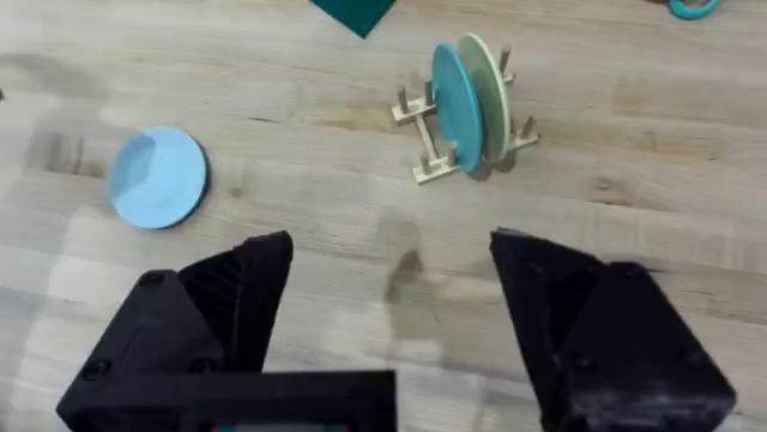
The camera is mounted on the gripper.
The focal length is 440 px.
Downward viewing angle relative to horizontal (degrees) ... 79 degrees
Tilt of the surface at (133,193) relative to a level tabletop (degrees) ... 3 degrees
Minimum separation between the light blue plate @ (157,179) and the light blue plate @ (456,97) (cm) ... 25.4 cm
